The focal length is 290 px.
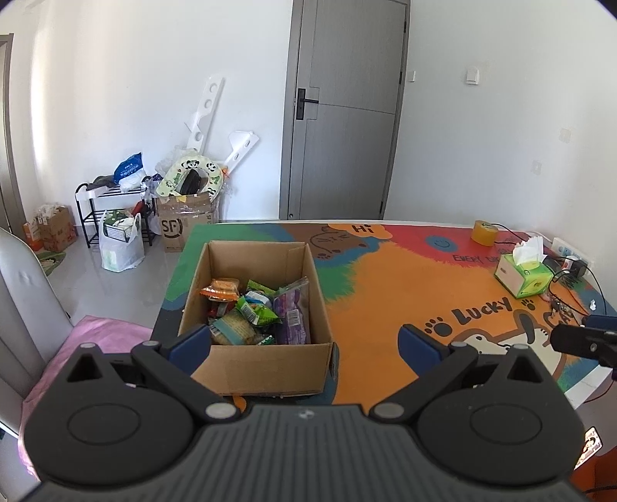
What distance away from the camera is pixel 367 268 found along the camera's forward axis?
572mm

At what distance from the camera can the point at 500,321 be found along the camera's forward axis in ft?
1.454

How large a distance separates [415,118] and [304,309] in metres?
1.851

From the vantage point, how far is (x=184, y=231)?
1.798 meters

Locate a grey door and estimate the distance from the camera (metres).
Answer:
(347, 111), 1.867 metres

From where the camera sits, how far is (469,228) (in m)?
0.815

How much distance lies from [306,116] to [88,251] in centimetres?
195.8

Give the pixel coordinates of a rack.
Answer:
(94, 218)

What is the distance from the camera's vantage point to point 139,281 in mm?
1581

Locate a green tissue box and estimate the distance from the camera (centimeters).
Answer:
(521, 275), 48.6 centimeters

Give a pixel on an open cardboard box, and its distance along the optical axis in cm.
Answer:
[269,367], 26.2 cm

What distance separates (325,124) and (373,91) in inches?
17.81

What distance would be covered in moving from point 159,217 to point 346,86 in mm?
1571

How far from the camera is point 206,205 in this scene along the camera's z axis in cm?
173.7

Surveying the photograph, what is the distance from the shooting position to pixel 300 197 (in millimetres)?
2158

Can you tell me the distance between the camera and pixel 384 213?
2.311 meters

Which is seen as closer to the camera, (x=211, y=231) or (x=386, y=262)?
(x=386, y=262)

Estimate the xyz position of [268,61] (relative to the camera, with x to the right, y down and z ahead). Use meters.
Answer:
(-0.248, -1.321, 1.595)

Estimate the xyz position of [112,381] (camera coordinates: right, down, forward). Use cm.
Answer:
(-5.4, 3.4, 6.1)

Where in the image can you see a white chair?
(26, 301)

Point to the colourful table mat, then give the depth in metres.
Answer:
(393, 293), 0.503 metres

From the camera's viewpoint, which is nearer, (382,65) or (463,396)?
(463,396)

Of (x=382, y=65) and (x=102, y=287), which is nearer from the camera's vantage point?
(x=102, y=287)
